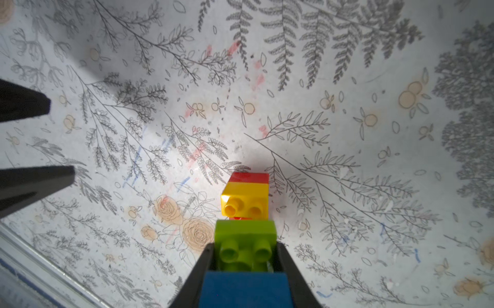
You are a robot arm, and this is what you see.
> If I'm looking through this camera, how far away is the blue plastic brick at (x=244, y=289)? Answer in a sentence.
From the look of it, the blue plastic brick at (x=244, y=289) is 6.4 cm from the camera.
> Please find the distance between the lime-green plastic brick at (x=244, y=235) and the gripper's fingertips. Answer in a sentence.
The distance from the fingertips to the lime-green plastic brick at (x=244, y=235) is 1.5 cm.
